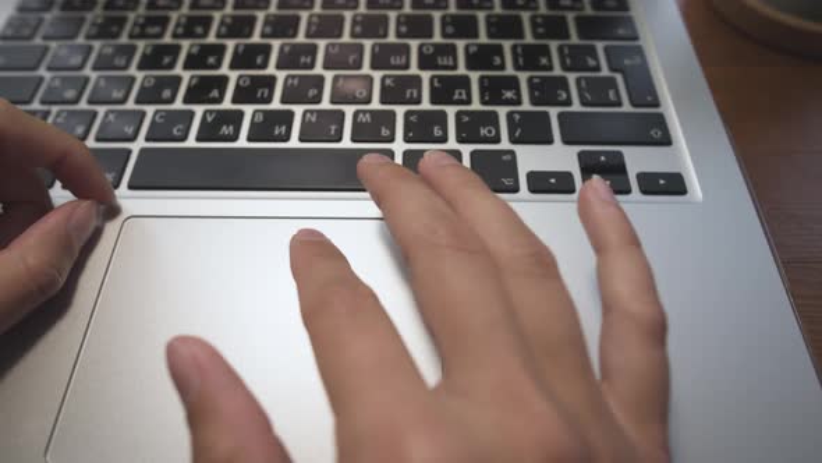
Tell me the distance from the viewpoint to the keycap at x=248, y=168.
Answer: 26.1 centimeters
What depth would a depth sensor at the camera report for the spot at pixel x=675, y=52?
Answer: 29.3 centimeters
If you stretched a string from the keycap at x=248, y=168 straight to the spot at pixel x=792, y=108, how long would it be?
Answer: 20.7 centimeters
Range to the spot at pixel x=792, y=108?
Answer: 28.4 centimeters
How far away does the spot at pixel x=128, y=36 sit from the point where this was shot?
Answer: 30.1 centimeters
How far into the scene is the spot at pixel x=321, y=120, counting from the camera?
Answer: 27.0 centimeters
